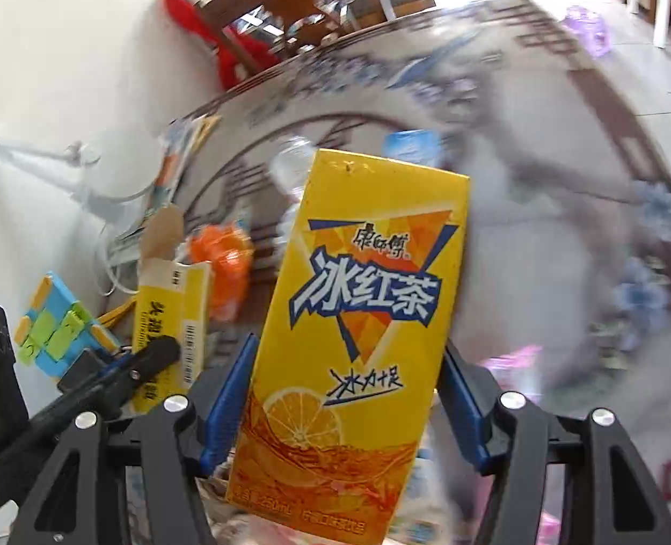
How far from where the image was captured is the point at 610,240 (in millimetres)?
206

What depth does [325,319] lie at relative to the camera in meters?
0.094

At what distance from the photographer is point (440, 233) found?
9.5 centimetres

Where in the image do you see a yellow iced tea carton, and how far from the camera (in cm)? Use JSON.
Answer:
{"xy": [363, 319], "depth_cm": 9.2}

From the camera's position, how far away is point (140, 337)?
0.190 m

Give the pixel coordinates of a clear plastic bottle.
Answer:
(293,164)

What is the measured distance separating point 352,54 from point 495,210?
1.302ft

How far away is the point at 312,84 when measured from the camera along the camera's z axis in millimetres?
486

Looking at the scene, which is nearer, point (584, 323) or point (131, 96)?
point (584, 323)

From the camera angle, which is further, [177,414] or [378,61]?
[378,61]

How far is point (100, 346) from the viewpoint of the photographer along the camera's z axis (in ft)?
1.204

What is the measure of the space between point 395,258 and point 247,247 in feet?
0.938

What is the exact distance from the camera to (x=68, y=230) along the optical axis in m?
0.496

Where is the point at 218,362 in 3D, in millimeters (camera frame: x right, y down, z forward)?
(-132, 102, 347)

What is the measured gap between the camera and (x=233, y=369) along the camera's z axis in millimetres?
91

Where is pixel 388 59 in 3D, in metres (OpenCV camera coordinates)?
(0.081, -0.325, 0.427)

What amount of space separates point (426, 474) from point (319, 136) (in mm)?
402

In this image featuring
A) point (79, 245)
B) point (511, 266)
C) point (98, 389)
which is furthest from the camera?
point (79, 245)

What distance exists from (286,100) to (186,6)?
690mm

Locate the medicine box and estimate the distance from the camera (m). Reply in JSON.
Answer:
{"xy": [170, 314], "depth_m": 0.196}
